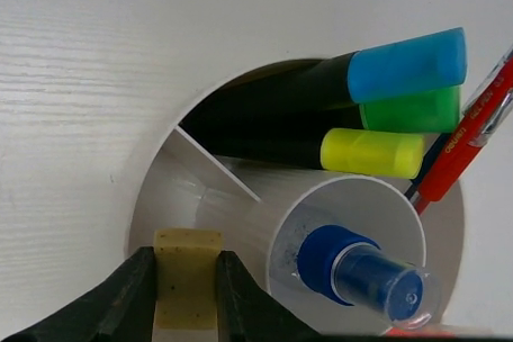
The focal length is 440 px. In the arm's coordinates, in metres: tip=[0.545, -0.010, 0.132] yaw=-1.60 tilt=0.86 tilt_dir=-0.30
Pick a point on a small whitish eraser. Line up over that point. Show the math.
Small whitish eraser: at (187, 252)
Going straight down, the gripper lands at: (185, 258)
Error right in the picture ≈ -0.002 m
Error up in the picture ≈ 0.004 m
Picture right, in the arm's axes = (cos(yaw), sin(yaw)) = (cos(-1.60), sin(-1.60)) = (-0.029, -1.000)
Picture up, in the arm's axes = (-sin(yaw), cos(yaw)) = (1.000, -0.029)
Move = error right · picture right + error up · picture up = -0.002 · (-0.029, -1.000) + 0.004 · (1.000, -0.029) = (0.004, 0.002) m
New position = tip + move = (0.545, -0.010) + (0.004, 0.002) = (0.549, -0.008) m
Length of the move = √(0.004² + 0.002²) = 0.004 m
Lined up to begin with (within 0.02 m)? 0.004 < 0.02, so yes
